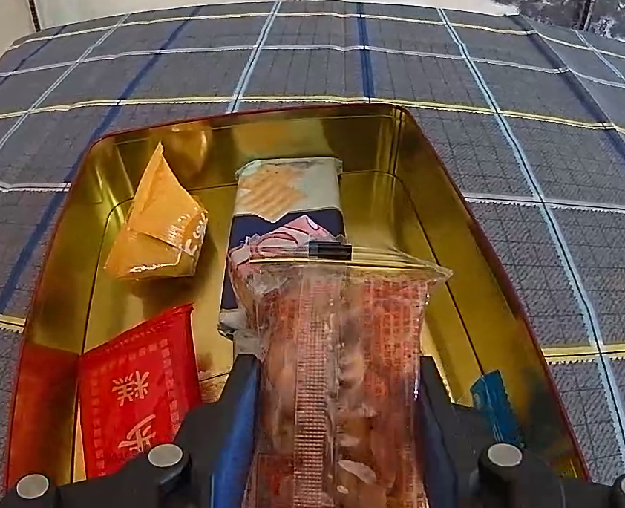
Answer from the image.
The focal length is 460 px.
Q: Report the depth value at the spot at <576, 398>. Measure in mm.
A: approximately 177 millimetres
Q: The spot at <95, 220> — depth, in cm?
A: approximately 22.1 centimetres
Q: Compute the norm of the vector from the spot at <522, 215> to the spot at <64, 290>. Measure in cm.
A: approximately 25.3 centimetres
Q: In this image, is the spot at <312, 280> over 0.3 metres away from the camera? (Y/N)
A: N
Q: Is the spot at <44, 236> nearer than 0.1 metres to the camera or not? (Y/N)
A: N
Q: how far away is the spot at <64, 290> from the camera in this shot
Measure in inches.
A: approximately 7.2 inches
